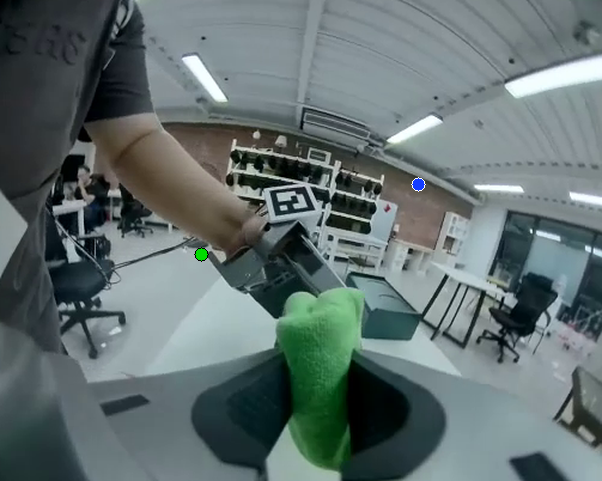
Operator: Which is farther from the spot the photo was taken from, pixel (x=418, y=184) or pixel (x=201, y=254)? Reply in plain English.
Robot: That would be pixel (x=418, y=184).
